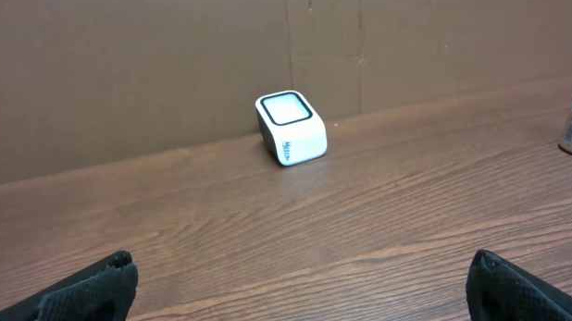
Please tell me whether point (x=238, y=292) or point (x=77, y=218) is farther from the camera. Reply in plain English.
Of point (x=238, y=292) and point (x=77, y=218), the one with the larger depth is point (x=77, y=218).
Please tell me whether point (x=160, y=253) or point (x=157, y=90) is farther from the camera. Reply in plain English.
Of point (x=160, y=253) and point (x=157, y=90), the one with the larger depth is point (x=157, y=90).
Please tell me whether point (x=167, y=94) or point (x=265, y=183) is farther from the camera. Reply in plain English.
Of point (x=167, y=94) and point (x=265, y=183), the one with the larger depth is point (x=167, y=94).
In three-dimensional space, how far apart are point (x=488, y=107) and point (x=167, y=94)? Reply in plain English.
Measured in 3D, the distance from point (x=488, y=107) to point (x=167, y=94) is 0.635 meters.
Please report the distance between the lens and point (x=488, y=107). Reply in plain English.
The depth of point (x=488, y=107) is 0.607 meters.
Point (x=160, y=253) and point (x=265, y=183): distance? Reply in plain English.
In the real scene, point (x=160, y=253) and point (x=265, y=183) are separated by 0.174 meters, point to point.
